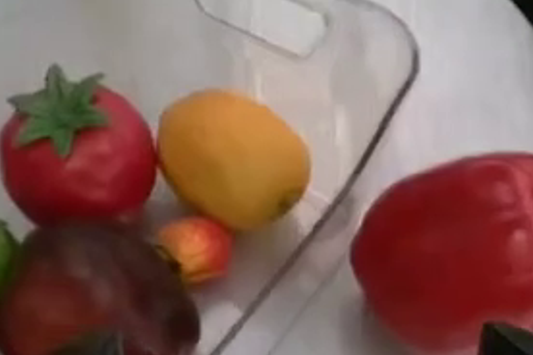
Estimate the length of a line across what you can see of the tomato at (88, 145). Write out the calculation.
True size ≈ 6.0 cm
Endpoints: (0, 145), (153, 145)
Size in pixels = 153 - 0 = 153 px
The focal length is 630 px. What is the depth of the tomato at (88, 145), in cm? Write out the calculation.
Distance = focal length · true size / size in pixels = 630 · 6.0 / 153 = 24.7 cm
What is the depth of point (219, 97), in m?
0.276
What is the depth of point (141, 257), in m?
0.232
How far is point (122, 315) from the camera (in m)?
0.214
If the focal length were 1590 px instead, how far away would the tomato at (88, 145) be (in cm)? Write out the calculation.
Distance = focal length · true size / size in pixels = 1590 · 6.0 / 153 = 62.4 cm
